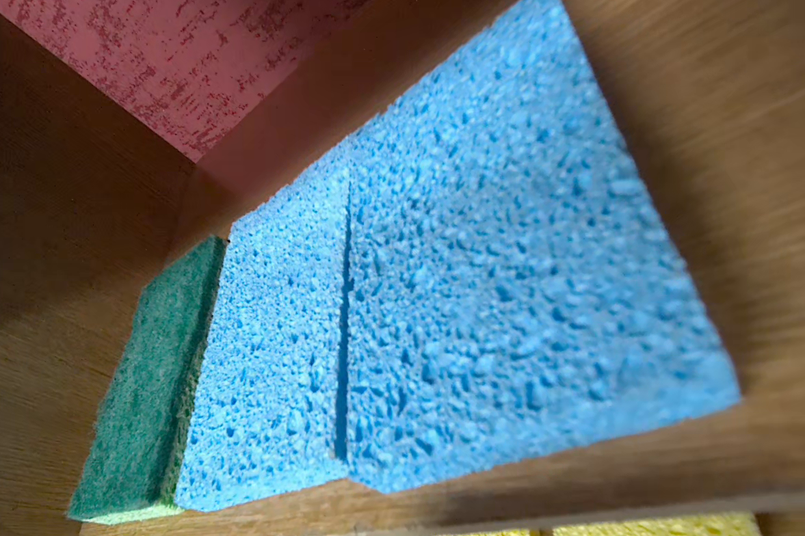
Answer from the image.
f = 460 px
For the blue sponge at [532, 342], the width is seven centimetres.
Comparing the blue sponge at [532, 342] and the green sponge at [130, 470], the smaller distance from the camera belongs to the blue sponge.
